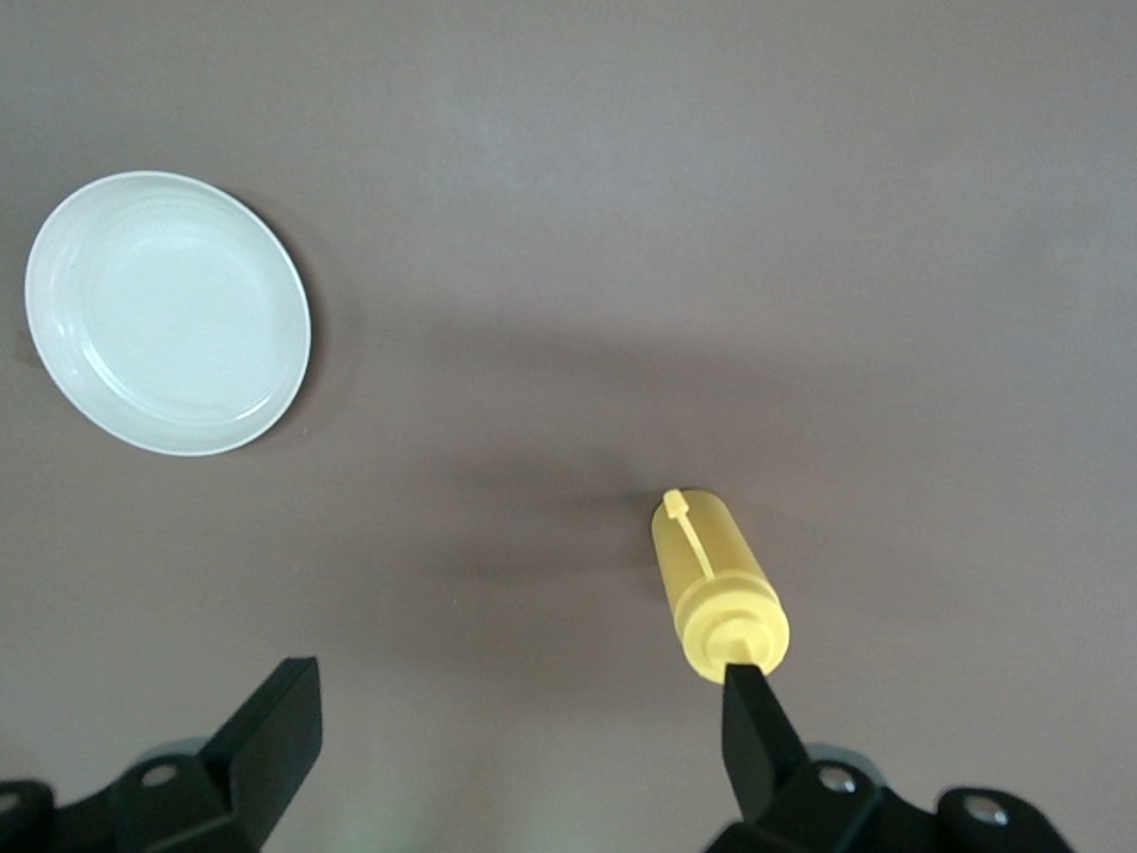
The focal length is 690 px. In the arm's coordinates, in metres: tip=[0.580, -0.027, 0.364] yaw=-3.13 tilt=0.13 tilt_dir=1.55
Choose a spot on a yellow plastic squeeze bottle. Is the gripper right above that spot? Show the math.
Yellow plastic squeeze bottle: at (723, 603)
Going straight down, the gripper lands at: (555, 392)
Error right in the image: about 0.096 m
Error up in the image: about -0.090 m
Image right, in the arm's axes = (cos(yaw), sin(yaw)) = (cos(-3.13), sin(-3.13)) = (-1.000, -0.012)
Image up, in the arm's axes = (-sin(yaw), cos(yaw)) = (0.012, -1.000)
Move = error right * image right + error up * image up = 0.096 * (-1.000, -0.012) + (-0.090) * (0.012, -1.000) = (-0.097, 0.089) m
New position = tip + move = (0.580, -0.027) + (-0.097, 0.089) = (0.483, 0.062) m
Distance to move = sqrt((-0.097)^2 + 0.089^2) = 0.132 m
Lined up (within 0.02 m)? 0.132 >= 0.02, so no
